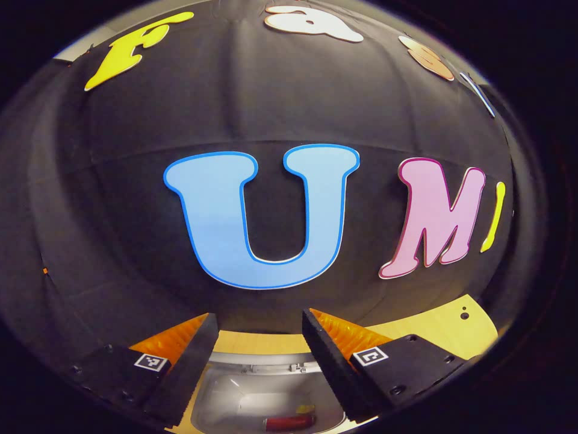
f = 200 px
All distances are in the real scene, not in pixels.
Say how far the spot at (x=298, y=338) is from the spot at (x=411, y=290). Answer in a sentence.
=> The spot at (x=298, y=338) and the spot at (x=411, y=290) sit about 393 millimeters from each other.
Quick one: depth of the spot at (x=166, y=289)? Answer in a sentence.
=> From where the picture was taken, the spot at (x=166, y=289) is about 381 millimeters away.
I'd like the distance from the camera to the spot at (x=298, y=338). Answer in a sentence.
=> The camera is separated from the spot at (x=298, y=338) by 511 millimeters.
